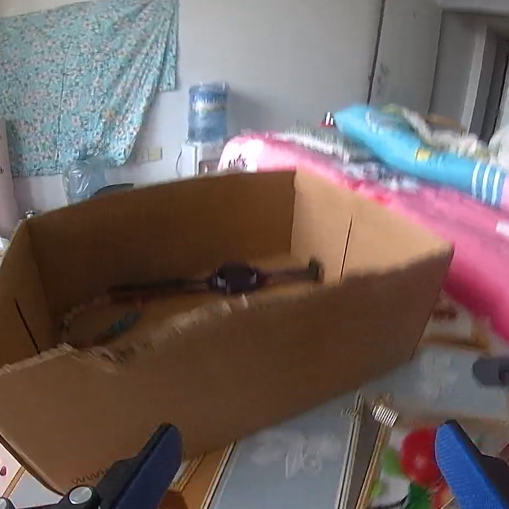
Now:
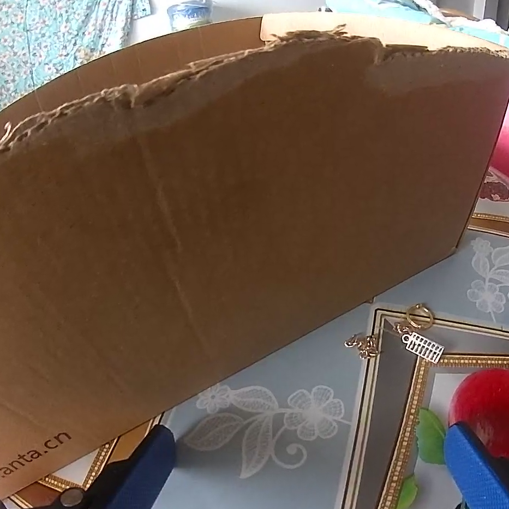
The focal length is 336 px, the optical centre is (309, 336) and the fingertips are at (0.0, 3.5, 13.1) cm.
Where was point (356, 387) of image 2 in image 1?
[348, 433]
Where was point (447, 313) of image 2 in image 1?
[402, 396]
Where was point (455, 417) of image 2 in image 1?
[402, 453]
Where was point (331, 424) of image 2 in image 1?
[335, 451]
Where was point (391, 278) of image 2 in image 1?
[368, 376]
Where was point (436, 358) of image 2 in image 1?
[392, 422]
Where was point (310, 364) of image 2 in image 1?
[321, 420]
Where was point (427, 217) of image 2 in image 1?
[392, 343]
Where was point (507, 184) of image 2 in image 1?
[456, 307]
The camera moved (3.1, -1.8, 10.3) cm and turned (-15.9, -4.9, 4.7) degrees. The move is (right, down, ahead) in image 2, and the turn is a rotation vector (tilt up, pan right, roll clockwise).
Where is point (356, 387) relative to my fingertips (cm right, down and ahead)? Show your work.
In image 1: (348, 433)
Lens distortion: too large to triangulate
Depth ≈ 12.7 cm
Right of the camera = (x - centre x) * depth / focal length = (356 - 309) * 12.7 / 336 = 1.8 cm
Down from the camera = (y - centre y) * depth / focal length = (387 - 336) * 12.7 / 336 = 1.9 cm
Offset = (right, down, depth) - fingertips = (1.8, 1.9, 12.7) - (0.0, 3.5, 13.1) = (1.8, -1.6, -0.4) cm
Is that point where the fingertips would close? maybe
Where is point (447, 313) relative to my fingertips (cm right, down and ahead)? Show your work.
In image 1: (402, 396)
Lens distortion: too large to triangulate
Depth ≈ 14.7 cm
Right of the camera ≈ 6.4 cm
Down from the camera ≈ -1.1 cm
Offset = (right, down, depth) - fingertips = (6.4, -1.1, 14.7) - (0.0, 3.5, 13.1) = (6.4, -4.6, 1.6) cm
Is that point where the fingertips would close? no
